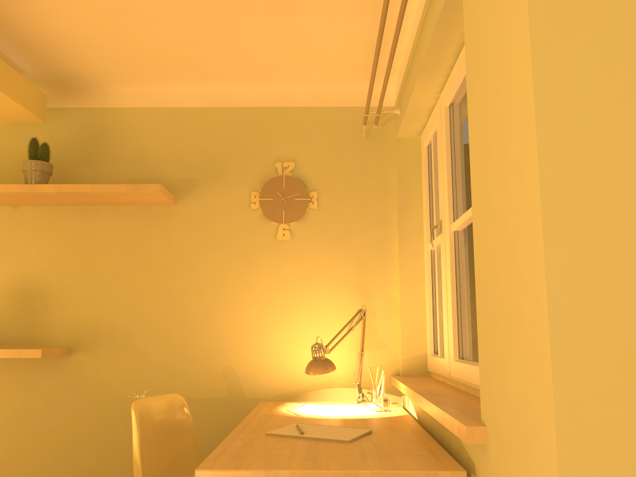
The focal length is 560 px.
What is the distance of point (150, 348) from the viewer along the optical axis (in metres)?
2.93

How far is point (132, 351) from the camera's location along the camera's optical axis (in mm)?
2929

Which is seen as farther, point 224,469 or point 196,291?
point 196,291

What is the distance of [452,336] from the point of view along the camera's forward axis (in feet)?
7.37

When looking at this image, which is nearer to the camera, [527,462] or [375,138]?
[527,462]

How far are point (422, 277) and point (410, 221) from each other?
303mm

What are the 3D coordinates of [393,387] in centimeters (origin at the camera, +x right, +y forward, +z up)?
(39, 288, -77)

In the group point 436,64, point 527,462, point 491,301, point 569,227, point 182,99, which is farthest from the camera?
point 182,99

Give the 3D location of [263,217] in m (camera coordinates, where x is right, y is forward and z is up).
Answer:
(-0.29, 3.04, 0.11)

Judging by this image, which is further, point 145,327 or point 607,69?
point 145,327

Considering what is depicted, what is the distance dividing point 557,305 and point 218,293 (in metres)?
2.23

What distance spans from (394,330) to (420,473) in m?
1.55

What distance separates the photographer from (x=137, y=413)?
2.24 meters

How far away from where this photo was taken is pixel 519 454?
1100 mm

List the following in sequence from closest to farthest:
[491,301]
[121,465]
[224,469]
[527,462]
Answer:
[527,462], [491,301], [224,469], [121,465]

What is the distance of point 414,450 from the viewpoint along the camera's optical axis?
1.63m

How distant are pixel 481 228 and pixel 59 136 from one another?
2608 millimetres

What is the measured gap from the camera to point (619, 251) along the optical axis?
3.19 feet

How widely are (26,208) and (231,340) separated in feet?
4.40

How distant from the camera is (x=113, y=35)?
2.58 m

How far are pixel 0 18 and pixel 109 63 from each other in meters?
0.52

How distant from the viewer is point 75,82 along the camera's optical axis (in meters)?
3.06

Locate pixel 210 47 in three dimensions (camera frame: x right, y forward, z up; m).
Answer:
(-0.51, 2.69, 0.91)
